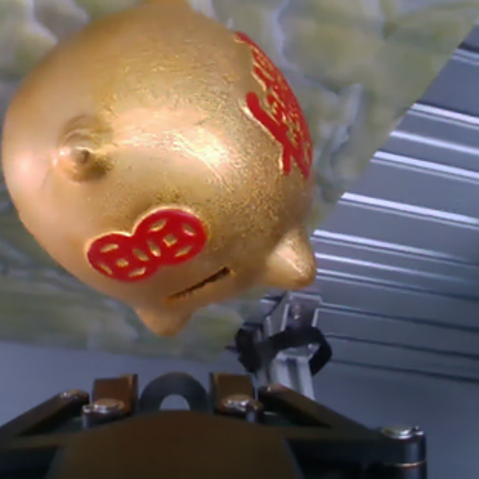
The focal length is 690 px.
<question>How broad is the piggy bank near [155, 149]?</question>
<answer>5.0 inches</answer>
<question>Tell me how far into the scene the piggy bank near [155, 149] sits, measured from the camera.</question>
<answer>10.0 inches</answer>
